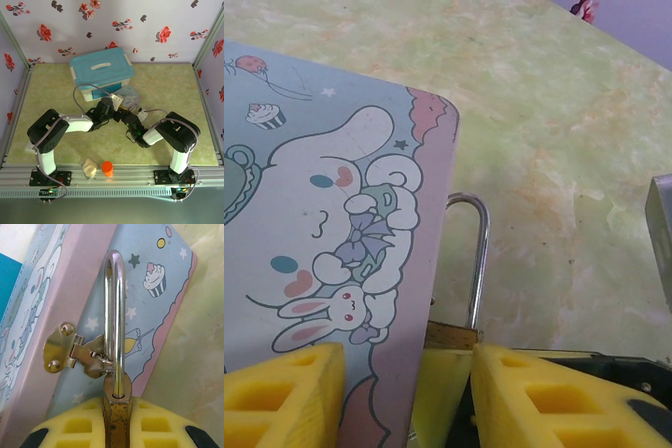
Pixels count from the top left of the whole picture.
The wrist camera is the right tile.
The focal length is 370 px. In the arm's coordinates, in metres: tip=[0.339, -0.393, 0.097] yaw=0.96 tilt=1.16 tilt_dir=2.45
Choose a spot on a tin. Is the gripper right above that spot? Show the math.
Tin: pixel (291, 215)
Spot straight below the gripper: (399, 352)
Offset right in the picture ≈ -0.039 m
Offset up in the picture ≈ 0.043 m
Picture right, in the arm's axes = (cos(yaw), sin(yaw)) = (cos(0.96), sin(0.96)) = (0.574, 0.819)
Picture up, in the arm's axes = (-sin(yaw), cos(yaw)) = (-0.819, 0.574)
Move = offset right * picture right + offset up * picture up = -0.039 * (0.574, 0.819) + 0.043 * (-0.819, 0.574) = (-0.058, -0.007) m
Target = tip + move = (0.339, -0.393) + (-0.058, -0.007) = (0.281, -0.400) m
Length of the move = sqrt((-0.058)^2 + (-0.007)^2) = 0.058 m
Lined up (within 0.02 m)? 0.058 >= 0.02, so no
